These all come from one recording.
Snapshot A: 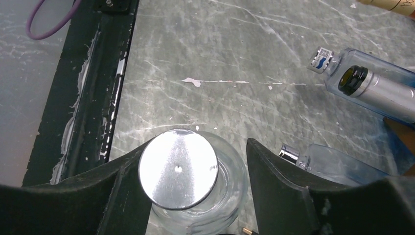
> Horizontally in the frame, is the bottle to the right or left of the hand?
right
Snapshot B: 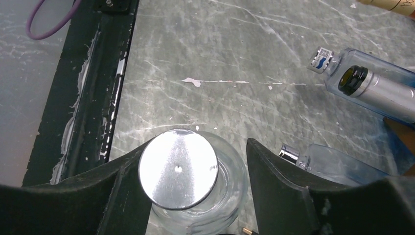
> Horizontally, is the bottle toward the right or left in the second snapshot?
right
